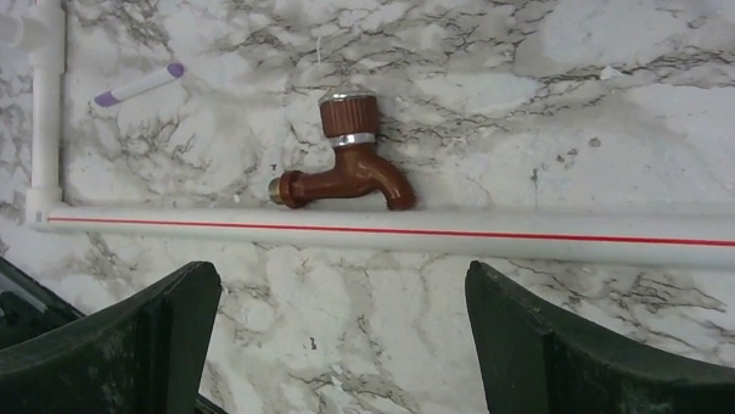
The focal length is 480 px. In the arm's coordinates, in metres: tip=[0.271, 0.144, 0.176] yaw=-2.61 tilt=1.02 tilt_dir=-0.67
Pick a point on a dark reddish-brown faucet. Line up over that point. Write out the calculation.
Dark reddish-brown faucet: at (360, 172)
Going straight down, the gripper lands at: (487, 254)
Offset right in the picture ≈ -0.075 m
Offset up in the picture ≈ 0.054 m
Picture right, in the arm's axes = (cos(yaw), sin(yaw)) = (cos(-2.61), sin(-2.61)) = (-0.862, -0.507)
Picture up, in the arm's axes = (-sin(yaw), cos(yaw)) = (0.507, -0.862)
Move = offset right × picture right + offset up × picture up = -0.075 × (-0.862, -0.507) + 0.054 × (0.507, -0.862) = (0.092, -0.009) m
New position = tip + move = (0.271, 0.144) + (0.092, -0.009) = (0.363, 0.135) m
Length of the move = √(0.092² + (-0.009)²) = 0.092 m
Already lined up (within 0.02 m)? 0.092 ≥ 0.02, so no
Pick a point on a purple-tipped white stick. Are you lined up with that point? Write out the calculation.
Purple-tipped white stick: at (106, 99)
Going straight down, the gripper lands at: (487, 254)
Offset right in the picture ≈ -0.371 m
Offset up in the picture ≈ 0.152 m
Picture right, in the arm's axes = (cos(yaw), sin(yaw)) = (cos(-2.61), sin(-2.61)) = (-0.862, -0.507)
Picture up, in the arm's axes = (-sin(yaw), cos(yaw)) = (0.507, -0.862)
Move = offset right × picture right + offset up × picture up = -0.371 × (-0.862, -0.507) + 0.152 × (0.507, -0.862) = (0.397, 0.057) m
New position = tip + move = (0.271, 0.144) + (0.397, 0.057) = (0.668, 0.201) m
Length of the move = √(0.397² + 0.057²) = 0.401 m
Lined up (within 0.02 m)? 0.401 ≥ 0.02, so no
